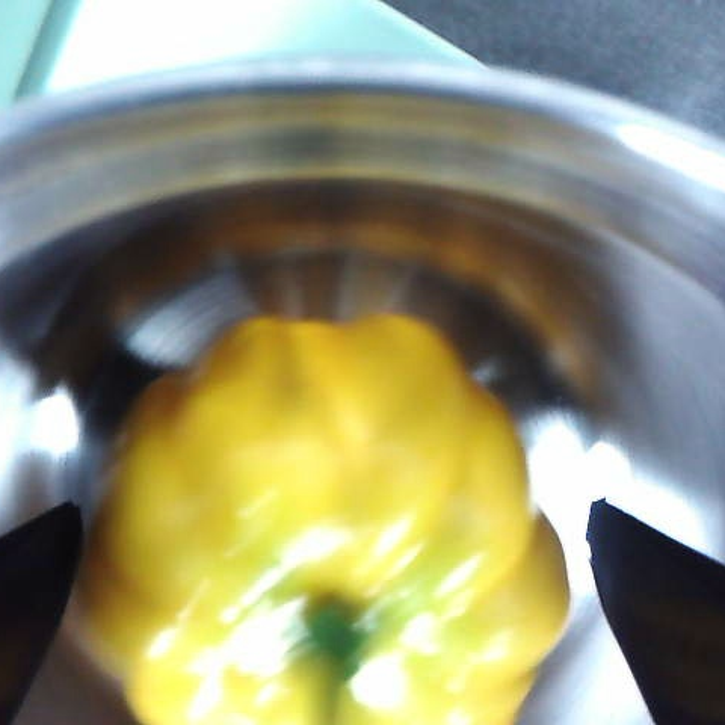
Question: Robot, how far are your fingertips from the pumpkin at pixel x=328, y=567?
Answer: Approximately 29 mm.

